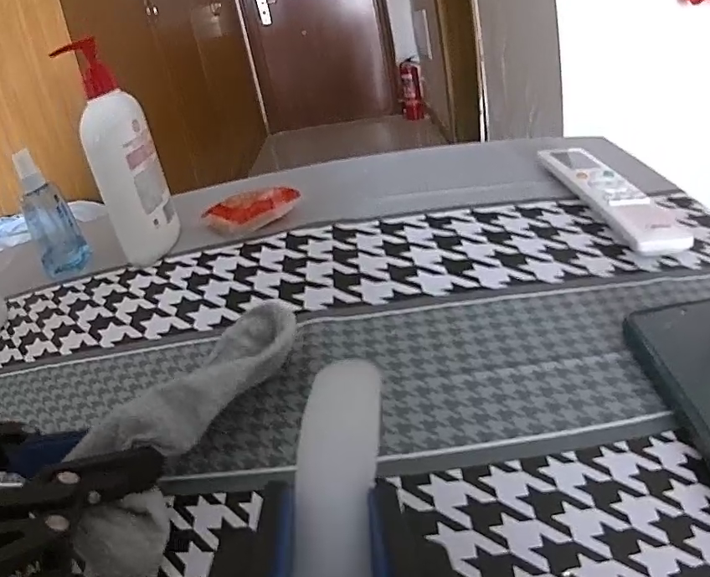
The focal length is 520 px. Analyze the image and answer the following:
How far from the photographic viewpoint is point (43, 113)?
126.2 centimetres

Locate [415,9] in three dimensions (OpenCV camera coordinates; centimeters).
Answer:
(42.3, -190.4, 309.8)

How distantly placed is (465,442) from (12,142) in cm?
164.1

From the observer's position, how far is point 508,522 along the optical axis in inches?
6.55

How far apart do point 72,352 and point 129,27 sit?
1691 mm

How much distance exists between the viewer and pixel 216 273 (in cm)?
36.5

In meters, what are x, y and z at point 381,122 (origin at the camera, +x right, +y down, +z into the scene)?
(0.197, -1.210, 3.598)

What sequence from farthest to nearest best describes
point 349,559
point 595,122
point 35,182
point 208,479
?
point 595,122 > point 35,182 > point 208,479 > point 349,559

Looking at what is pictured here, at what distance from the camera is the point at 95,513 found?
0.160m

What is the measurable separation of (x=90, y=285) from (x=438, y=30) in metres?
2.668

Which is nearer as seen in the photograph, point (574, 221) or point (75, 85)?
point (574, 221)

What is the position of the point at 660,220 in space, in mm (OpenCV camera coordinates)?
(210, -54, 308)

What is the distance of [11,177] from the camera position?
53.44 inches

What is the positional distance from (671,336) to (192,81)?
7.895 feet

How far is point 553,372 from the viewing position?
22.9 centimetres

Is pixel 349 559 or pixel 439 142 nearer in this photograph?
pixel 349 559

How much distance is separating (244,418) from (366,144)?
3.092 meters

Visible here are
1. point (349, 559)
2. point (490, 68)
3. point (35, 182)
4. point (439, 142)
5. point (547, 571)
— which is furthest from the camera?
point (439, 142)

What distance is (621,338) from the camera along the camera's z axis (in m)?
0.241

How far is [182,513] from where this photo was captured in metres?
0.190

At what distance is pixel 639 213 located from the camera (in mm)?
318

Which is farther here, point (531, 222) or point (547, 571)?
point (531, 222)

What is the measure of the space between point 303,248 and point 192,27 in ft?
7.878
